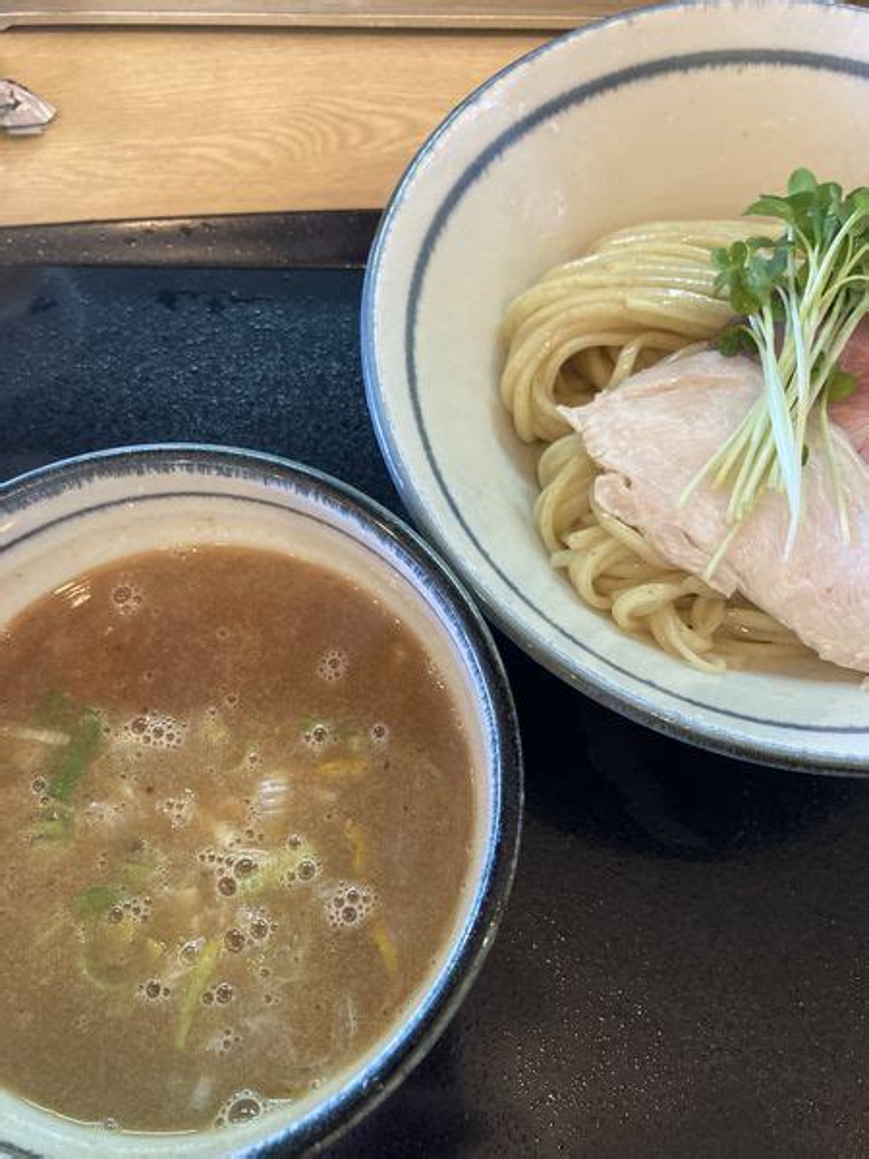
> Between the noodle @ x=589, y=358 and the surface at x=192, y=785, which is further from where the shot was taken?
The noodle @ x=589, y=358.
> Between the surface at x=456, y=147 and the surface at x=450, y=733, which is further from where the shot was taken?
The surface at x=456, y=147.
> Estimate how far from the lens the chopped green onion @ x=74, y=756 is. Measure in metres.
Somewhere near 0.369 metres.
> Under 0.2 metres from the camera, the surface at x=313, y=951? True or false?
False
